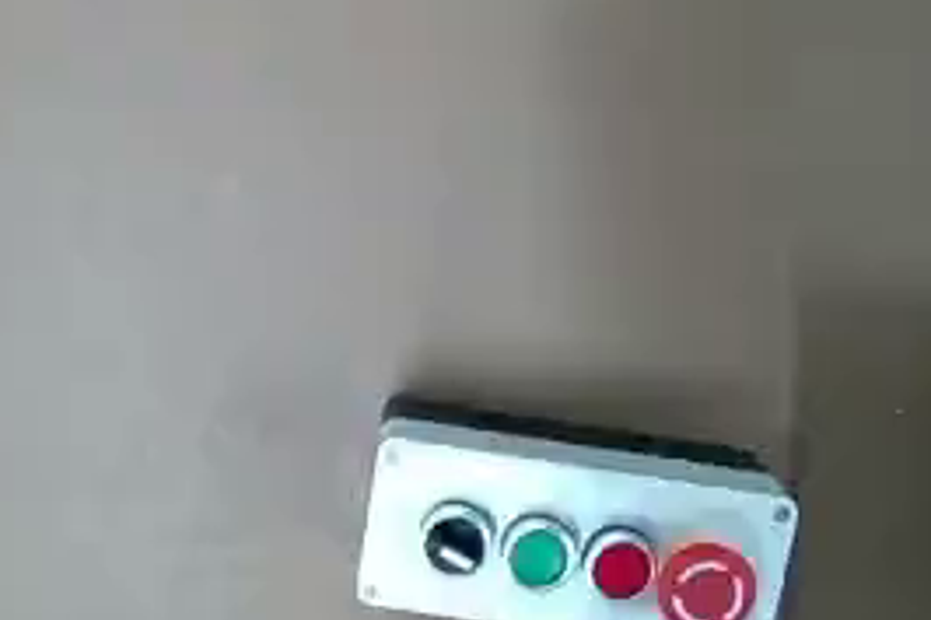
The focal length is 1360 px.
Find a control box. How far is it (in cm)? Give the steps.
Position in the image: (610, 537)
Opposite edges: (372, 499), (784, 563)
Span in the image = √((784 − 372)² + (563 − 499)²) = 417 px
Physical span ≈ 16.7 cm
Distance from the camera = focal length × physical span / span in the image = 1360 × 16.7 / 417 = 54.5 cm
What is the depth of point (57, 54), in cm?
57.8
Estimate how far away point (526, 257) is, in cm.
59.2
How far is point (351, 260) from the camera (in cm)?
59.3
